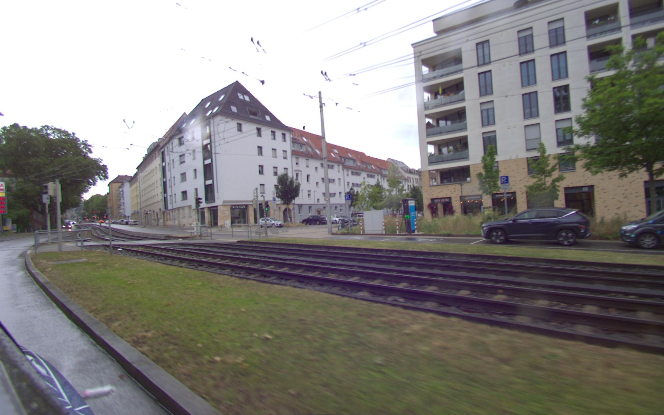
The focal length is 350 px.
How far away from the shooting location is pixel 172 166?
63587mm

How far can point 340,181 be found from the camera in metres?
78.4

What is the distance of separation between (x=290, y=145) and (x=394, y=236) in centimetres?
4309

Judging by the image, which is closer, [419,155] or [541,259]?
[541,259]

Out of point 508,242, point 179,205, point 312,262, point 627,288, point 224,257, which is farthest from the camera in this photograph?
point 179,205

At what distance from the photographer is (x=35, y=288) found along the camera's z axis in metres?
7.90

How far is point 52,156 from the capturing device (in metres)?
69.1

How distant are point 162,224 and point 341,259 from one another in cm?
6968

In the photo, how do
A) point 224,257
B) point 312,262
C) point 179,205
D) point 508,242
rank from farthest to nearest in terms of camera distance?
point 179,205
point 508,242
point 224,257
point 312,262

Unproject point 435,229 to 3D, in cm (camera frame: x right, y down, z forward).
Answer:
(698, 141, 2209)

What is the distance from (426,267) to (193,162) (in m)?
54.3

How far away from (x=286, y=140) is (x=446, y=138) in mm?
33753

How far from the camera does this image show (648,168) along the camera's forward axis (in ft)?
51.5

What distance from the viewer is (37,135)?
71608 mm

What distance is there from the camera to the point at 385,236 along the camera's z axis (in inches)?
922

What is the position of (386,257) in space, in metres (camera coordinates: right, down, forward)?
(2.16, 1.80, 12.57)

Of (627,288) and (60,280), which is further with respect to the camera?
(60,280)

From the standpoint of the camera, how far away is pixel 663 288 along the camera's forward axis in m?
6.20

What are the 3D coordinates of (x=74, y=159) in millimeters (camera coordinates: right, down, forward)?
(-52632, -9382, 71857)

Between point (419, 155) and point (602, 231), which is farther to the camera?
point (419, 155)

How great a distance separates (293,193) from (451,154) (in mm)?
23330

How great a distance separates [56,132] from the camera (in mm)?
70557

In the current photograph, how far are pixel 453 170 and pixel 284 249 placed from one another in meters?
24.2
